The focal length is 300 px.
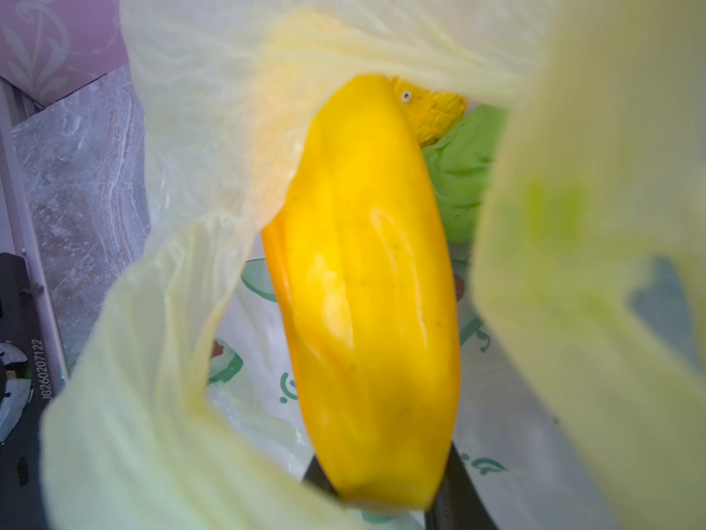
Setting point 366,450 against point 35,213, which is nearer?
point 366,450

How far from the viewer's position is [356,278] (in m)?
0.06

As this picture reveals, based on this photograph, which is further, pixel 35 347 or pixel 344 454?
pixel 35 347

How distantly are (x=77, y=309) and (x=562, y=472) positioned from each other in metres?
0.34

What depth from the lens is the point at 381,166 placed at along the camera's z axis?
6.5cm

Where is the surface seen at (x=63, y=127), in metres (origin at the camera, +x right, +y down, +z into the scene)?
(-0.268, -0.121, 0.305)

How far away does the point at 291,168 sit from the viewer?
6.9 cm

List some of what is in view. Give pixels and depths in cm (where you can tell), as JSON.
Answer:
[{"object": "long yellow fruit", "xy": [369, 284], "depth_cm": 6.3}, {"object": "green fruit", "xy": [461, 183]}]

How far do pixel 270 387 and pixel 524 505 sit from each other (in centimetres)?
15.7

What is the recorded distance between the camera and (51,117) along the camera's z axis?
0.31 m

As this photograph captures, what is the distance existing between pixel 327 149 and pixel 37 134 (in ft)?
1.27

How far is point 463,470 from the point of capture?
0.06 metres

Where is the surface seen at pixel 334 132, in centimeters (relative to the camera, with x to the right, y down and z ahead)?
(-0.4, -2.7, 6.5)

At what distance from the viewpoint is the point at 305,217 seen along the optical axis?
0.218 ft

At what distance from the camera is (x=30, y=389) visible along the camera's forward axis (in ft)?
0.71

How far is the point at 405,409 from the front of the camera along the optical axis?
0.06 metres

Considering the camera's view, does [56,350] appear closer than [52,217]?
Yes

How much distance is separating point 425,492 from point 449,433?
1.2cm
